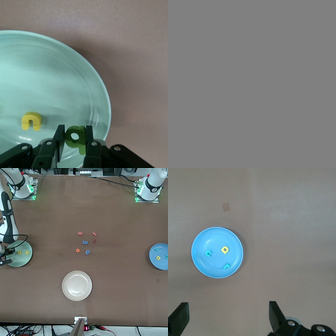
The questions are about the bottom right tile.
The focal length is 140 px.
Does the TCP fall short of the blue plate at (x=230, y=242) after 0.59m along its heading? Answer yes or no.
No.
